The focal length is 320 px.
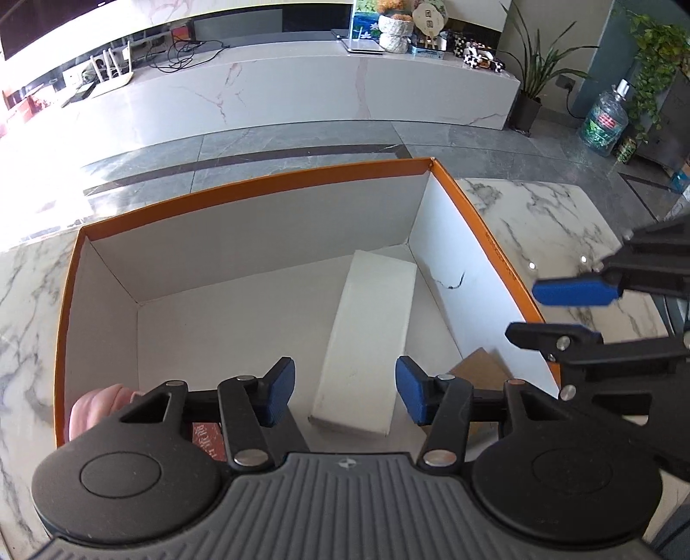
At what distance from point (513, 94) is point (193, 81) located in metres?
1.402

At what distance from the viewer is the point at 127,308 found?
23.9cm

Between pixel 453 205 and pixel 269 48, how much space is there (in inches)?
49.29

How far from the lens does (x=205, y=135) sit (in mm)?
1131

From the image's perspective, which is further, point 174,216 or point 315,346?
point 315,346

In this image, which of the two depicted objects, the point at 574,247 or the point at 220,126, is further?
the point at 220,126

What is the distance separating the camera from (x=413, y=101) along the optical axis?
119.6 cm

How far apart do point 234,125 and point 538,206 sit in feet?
3.844

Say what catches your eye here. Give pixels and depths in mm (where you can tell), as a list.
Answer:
- red packet (209,440)
- flat white box (371,332): 253 mm
- orange-rimmed cardboard container (259,183): 212 mm

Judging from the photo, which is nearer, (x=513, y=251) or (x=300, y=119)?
(x=513, y=251)

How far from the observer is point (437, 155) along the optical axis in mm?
1159

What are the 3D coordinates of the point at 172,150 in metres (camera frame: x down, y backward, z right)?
(-0.551, -1.072, -0.698)

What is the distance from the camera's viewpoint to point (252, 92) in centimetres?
103.1

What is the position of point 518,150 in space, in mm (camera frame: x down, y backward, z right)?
(-655, -1287, 825)

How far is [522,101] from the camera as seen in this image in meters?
1.258

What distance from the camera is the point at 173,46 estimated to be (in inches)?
36.57

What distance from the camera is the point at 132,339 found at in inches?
9.36

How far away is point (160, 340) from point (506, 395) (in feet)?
0.893
